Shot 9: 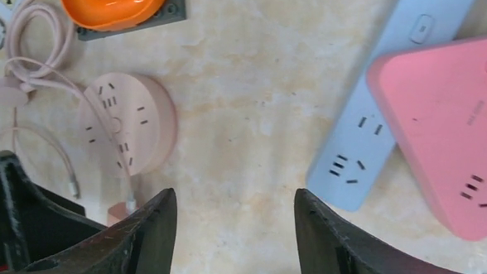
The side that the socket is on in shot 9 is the right.
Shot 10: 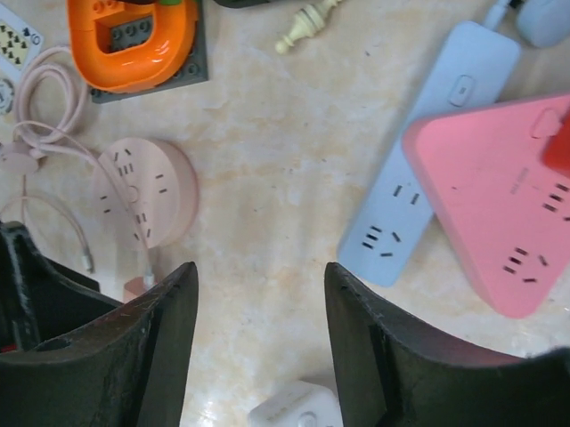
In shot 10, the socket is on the right.
